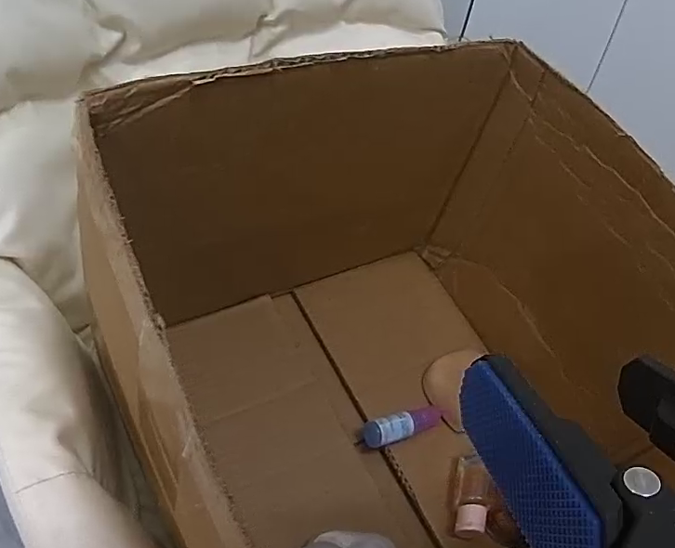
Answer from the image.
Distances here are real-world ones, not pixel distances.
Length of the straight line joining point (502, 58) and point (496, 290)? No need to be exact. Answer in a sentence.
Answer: Taking depth into account, point (502, 58) and point (496, 290) are 18cm apart.
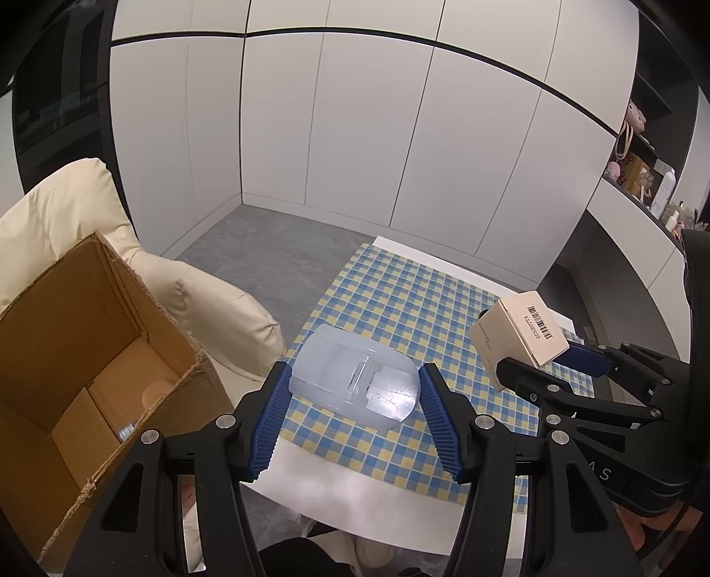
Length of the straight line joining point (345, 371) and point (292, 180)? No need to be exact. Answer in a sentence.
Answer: Taking depth into account, point (345, 371) and point (292, 180) are 141cm apart.
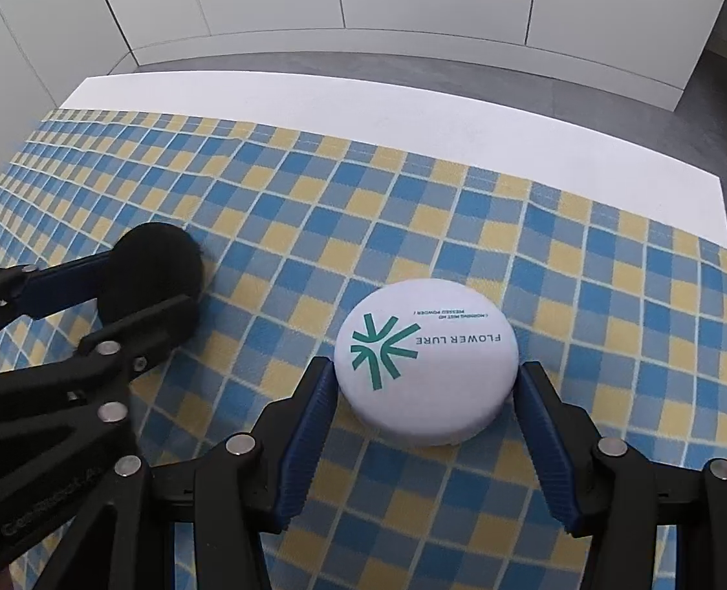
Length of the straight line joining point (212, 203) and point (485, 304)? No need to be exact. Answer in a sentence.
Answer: Taking depth into account, point (212, 203) and point (485, 304) are 14cm apart.
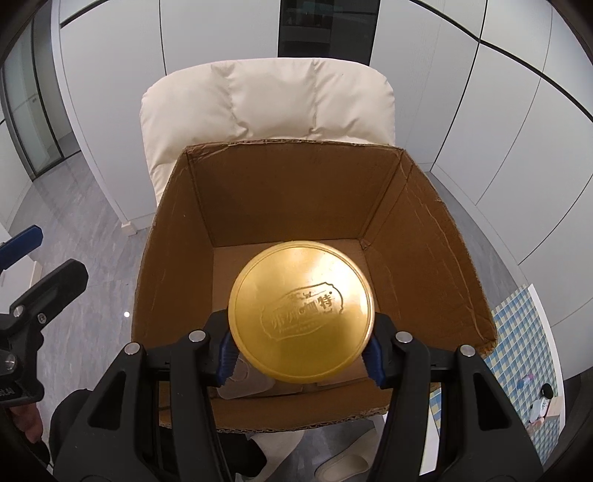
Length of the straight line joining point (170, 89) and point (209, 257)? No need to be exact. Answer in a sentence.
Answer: Taking depth into account, point (170, 89) and point (209, 257) are 31cm apart.
